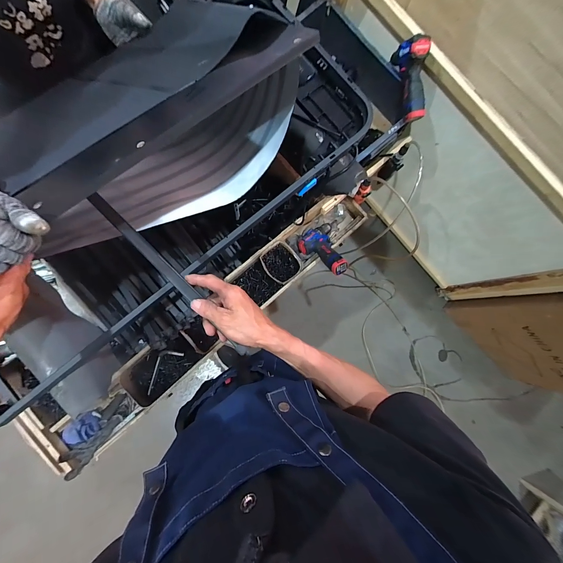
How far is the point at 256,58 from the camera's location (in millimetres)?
389

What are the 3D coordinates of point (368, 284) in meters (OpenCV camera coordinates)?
(0.511, 0.020, 1.598)

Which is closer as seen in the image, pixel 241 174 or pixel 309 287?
pixel 241 174

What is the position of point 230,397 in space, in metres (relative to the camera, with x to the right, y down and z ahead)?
(-0.079, 0.181, 0.425)

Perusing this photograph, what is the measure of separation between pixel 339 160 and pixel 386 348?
130.0 centimetres

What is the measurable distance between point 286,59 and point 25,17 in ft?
1.714

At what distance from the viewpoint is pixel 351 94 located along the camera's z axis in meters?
0.677

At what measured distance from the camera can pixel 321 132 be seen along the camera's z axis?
0.672 m

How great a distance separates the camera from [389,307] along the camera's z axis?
1603 millimetres

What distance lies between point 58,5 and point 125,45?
0.115m

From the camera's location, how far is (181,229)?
2.737ft

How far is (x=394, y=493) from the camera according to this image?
0.230 meters

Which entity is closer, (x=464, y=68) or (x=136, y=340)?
(x=136, y=340)

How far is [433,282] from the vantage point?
1.620 meters

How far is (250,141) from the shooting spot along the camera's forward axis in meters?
0.618

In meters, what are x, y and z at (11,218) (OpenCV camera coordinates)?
(-0.309, -0.071, 0.310)

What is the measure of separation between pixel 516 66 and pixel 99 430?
186.3 cm

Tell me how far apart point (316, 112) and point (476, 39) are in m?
1.011

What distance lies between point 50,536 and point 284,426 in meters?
1.898

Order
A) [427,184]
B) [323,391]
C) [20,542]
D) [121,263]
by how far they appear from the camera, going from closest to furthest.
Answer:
[323,391], [121,263], [427,184], [20,542]

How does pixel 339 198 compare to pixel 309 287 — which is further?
pixel 309 287

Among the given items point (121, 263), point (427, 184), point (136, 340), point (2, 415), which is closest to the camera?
point (2, 415)

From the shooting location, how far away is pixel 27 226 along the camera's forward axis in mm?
307
